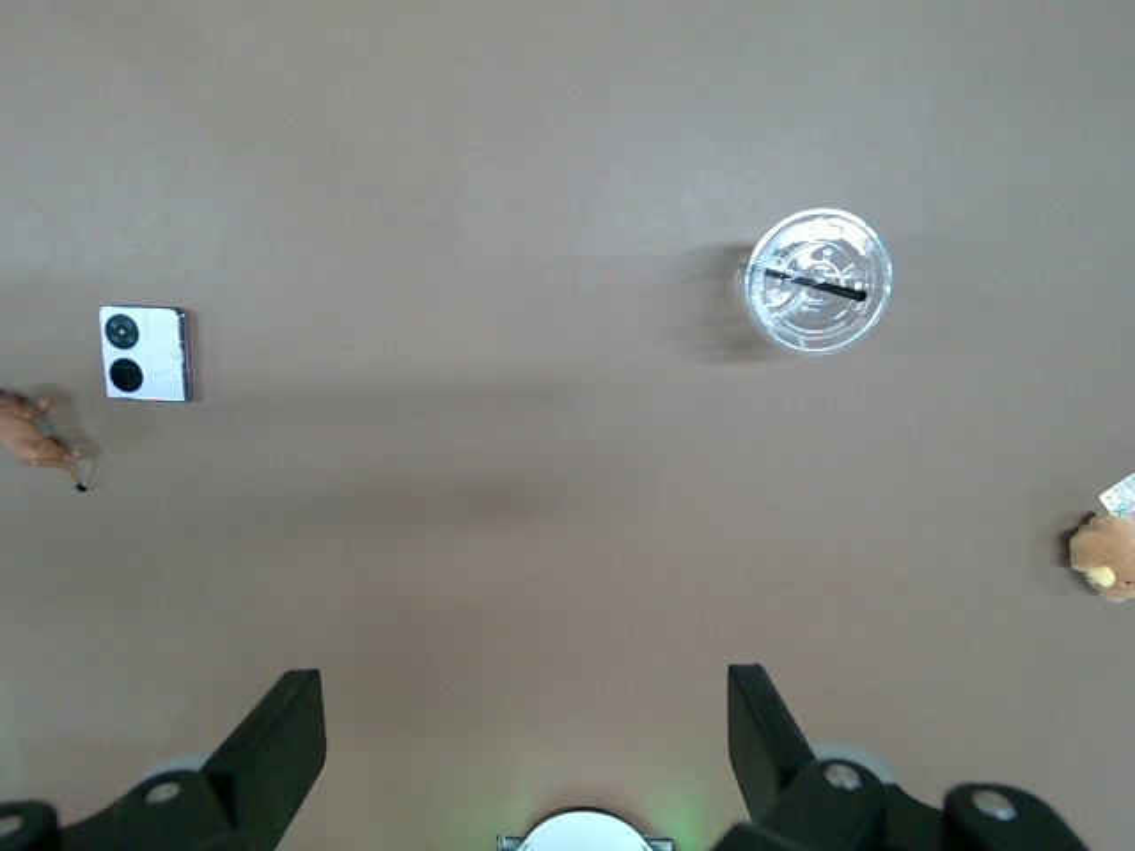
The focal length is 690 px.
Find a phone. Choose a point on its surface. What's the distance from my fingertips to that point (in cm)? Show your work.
Where the fingertips would meet: pixel (526, 678), depth ≈ 16.4 cm
Phone: pixel (144, 337), depth ≈ 61.5 cm
Forward = object depth - fingertip depth = 61.5 - 16.4 = 45.1 cm
Right of the fingertips ≈ -37.5 cm
Down from the fingertips ≈ -14.2 cm
Total distance = √(forward² + right² + down²) = √(45.1² + (-37.5)² + (-14.2)²) = 60.3 cm
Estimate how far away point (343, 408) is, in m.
0.639
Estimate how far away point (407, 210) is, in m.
0.599
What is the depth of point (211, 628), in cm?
69.4
